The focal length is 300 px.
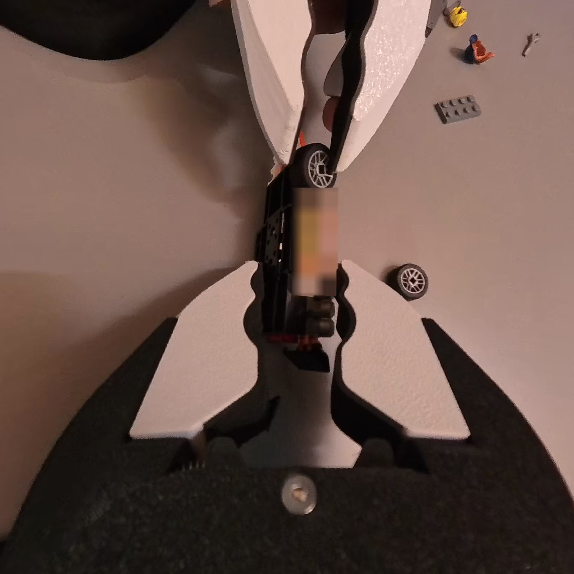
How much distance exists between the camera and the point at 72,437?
2.51 inches

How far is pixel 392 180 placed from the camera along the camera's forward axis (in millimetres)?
189

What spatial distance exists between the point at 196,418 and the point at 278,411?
0.09m

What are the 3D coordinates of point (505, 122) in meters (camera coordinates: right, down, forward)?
(0.164, -0.123, 0.215)

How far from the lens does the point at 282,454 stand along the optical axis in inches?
5.70

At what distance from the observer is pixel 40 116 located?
0.16 m

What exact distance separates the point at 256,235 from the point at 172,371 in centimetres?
10.4

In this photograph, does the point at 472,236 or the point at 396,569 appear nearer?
the point at 396,569

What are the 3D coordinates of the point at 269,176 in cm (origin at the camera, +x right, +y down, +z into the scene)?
(-1.0, -6.6, 17.6)

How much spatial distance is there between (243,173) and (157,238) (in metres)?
0.06

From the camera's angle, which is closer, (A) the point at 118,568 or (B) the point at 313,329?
(A) the point at 118,568

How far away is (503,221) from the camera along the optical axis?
195 mm

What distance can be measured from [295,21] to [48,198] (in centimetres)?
14.2

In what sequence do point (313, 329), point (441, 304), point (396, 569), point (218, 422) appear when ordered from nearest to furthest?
point (396, 569), point (218, 422), point (313, 329), point (441, 304)

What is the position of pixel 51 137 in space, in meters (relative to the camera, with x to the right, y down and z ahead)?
(-0.124, -0.079, 0.162)

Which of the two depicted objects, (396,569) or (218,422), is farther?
(218,422)

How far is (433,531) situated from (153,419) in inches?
2.21

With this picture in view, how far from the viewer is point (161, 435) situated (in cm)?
6.3

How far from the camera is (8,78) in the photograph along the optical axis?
6.53 inches

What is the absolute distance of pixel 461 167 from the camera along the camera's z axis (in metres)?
0.20

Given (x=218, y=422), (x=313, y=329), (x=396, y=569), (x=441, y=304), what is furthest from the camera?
(x=441, y=304)

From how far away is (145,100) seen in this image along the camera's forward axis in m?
0.17

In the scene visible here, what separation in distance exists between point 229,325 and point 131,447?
39 mm
